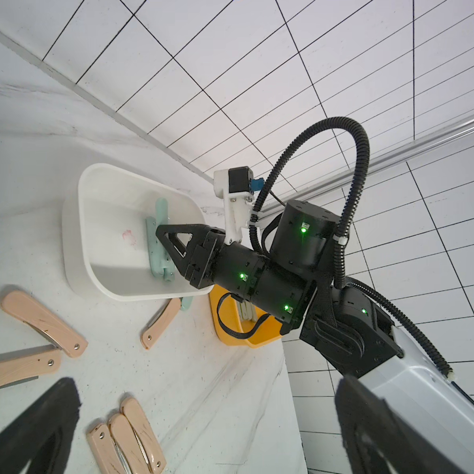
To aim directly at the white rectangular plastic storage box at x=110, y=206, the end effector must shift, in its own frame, down.
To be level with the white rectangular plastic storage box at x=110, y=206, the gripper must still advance 12 in.
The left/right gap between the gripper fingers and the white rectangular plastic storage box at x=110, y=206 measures 5 in left.
